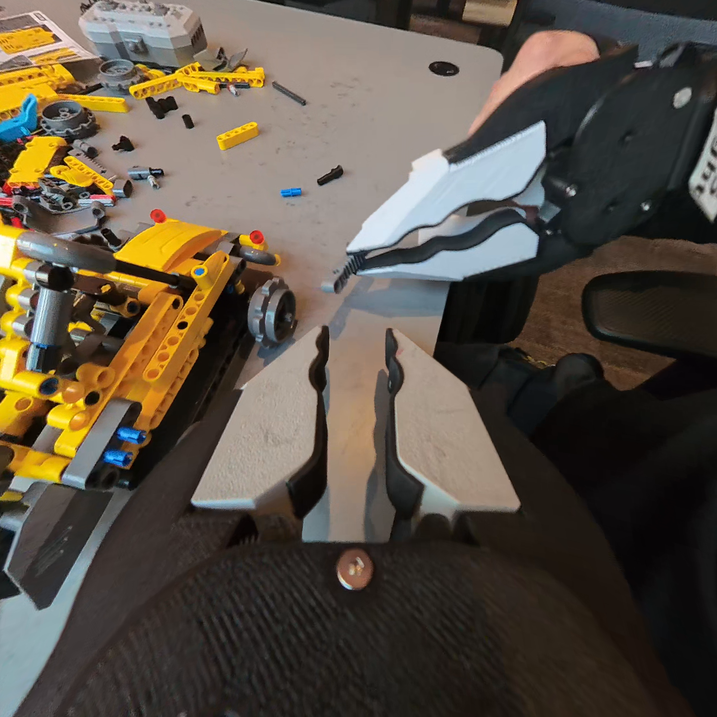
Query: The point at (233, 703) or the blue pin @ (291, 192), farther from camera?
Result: The blue pin @ (291, 192)
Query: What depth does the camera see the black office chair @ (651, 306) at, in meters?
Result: Around 0.264 meters
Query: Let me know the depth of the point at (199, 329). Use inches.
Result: Around 5.6 inches
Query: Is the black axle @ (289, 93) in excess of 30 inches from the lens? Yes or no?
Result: No
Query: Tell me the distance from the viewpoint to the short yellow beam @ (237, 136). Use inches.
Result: Around 10.3 inches
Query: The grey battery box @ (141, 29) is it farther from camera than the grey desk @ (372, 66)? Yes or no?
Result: No
